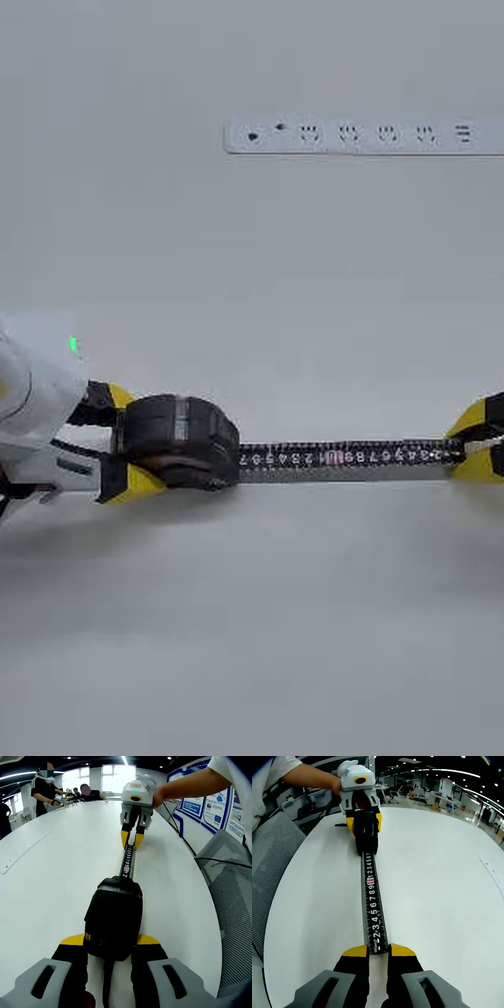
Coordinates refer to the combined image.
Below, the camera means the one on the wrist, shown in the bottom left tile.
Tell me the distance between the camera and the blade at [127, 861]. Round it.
25 cm
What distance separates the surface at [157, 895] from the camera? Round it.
20 cm
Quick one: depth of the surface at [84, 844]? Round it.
31 cm
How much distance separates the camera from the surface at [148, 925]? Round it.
16 cm
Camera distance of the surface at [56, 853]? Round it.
26 cm
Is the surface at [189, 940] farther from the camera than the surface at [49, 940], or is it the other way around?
the surface at [189, 940]
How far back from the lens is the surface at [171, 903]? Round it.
19 cm
